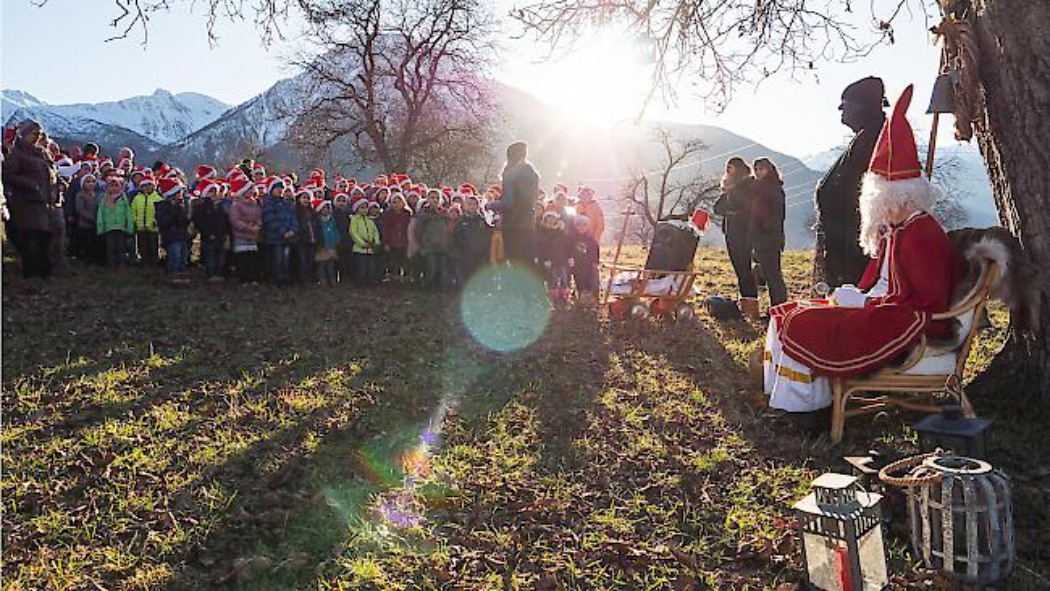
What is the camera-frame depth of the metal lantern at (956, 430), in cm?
346.3
